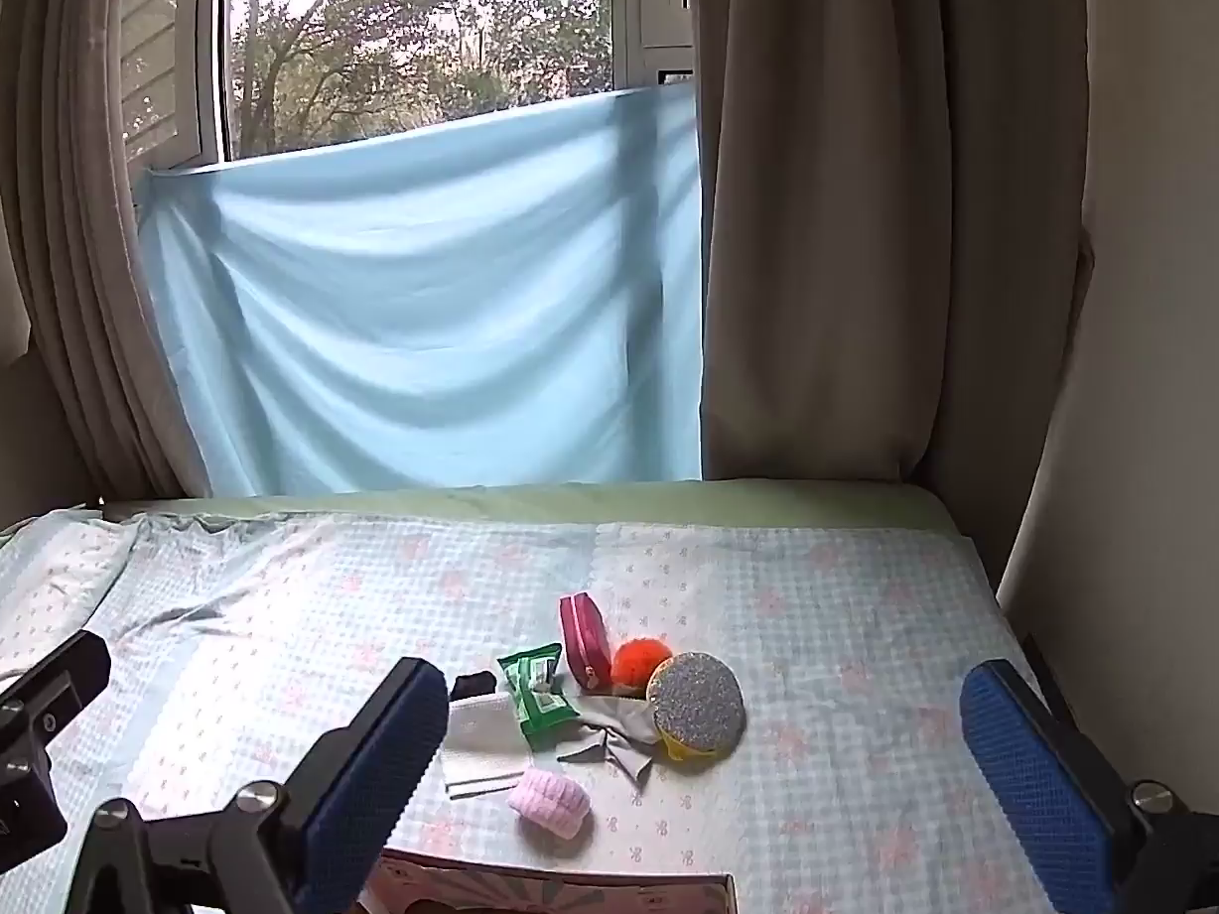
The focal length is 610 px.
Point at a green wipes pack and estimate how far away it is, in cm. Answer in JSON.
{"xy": [536, 688], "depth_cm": 61.5}
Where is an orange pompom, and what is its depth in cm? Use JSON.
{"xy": [640, 661], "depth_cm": 62.4}
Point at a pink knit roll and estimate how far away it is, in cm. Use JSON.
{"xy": [553, 800], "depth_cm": 49.8}
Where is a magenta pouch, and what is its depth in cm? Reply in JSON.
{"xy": [583, 626], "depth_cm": 65.2}
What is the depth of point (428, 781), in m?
0.547
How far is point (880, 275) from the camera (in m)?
0.766
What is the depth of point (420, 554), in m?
0.838
